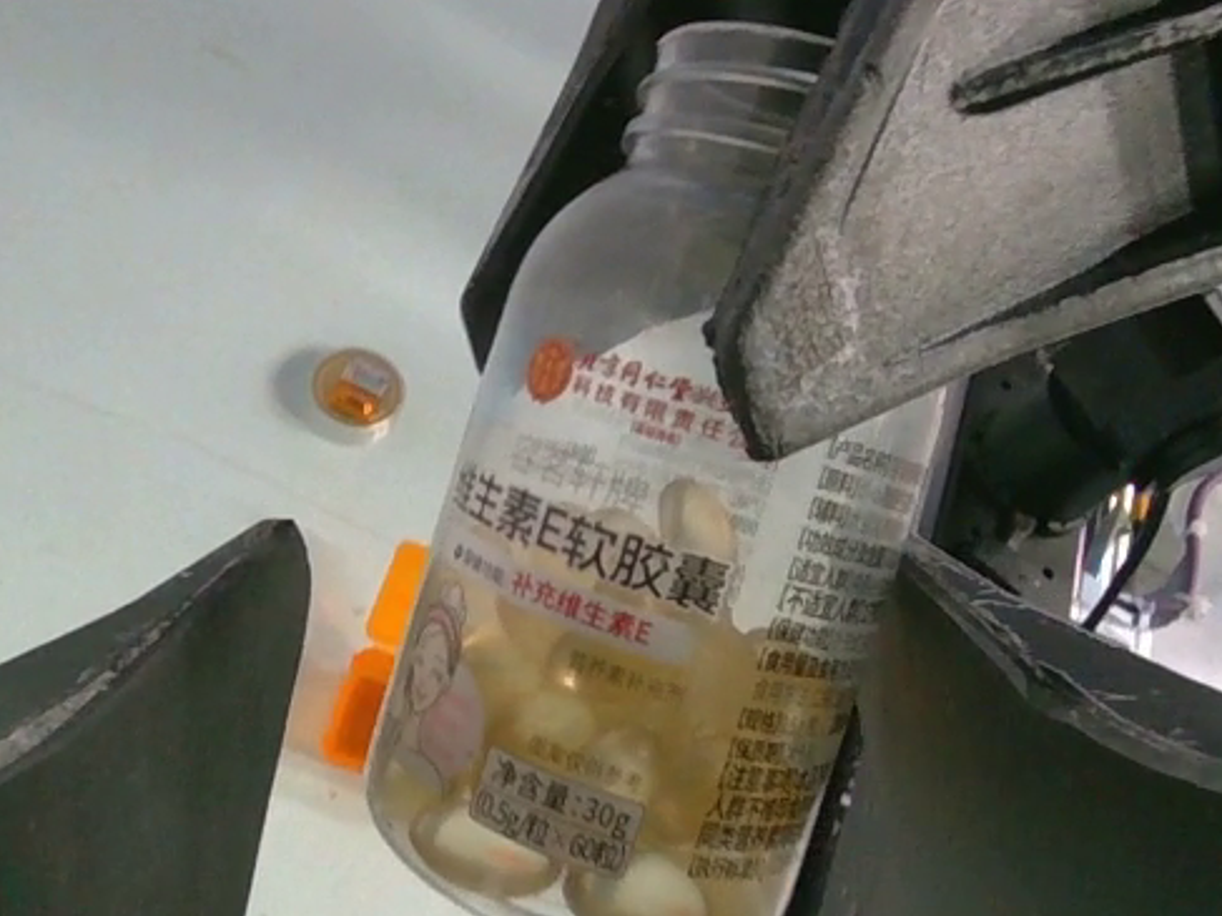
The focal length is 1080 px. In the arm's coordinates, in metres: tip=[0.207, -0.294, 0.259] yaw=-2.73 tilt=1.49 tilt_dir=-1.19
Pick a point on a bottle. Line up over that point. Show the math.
Bottle: pixel (658, 573)
Going straight down, the gripper lands at: (570, 543)
Error right in the picture ~ -0.003 m
Error up in the picture ~ -0.023 m
Picture right, in the arm's axes = (cos(yaw), sin(yaw)) = (cos(-2.73), sin(-2.73)) = (-0.916, -0.400)
Picture up, in the arm's axes = (-sin(yaw), cos(yaw)) = (0.400, -0.916)
Move = error right * picture right + error up * picture up = -0.003 * (-0.916, -0.400) + (-0.023) * (0.400, -0.916) = (-0.006, 0.022) m
Goal = tip + move = (0.207, -0.294) + (-0.006, 0.022) = (0.201, -0.272) m
Distance to move = sqrt((-0.006)**2 + 0.022**2) = 0.023 m
Lined up before moving (within 0.02 m)? 0.023 >= 0.02, so no
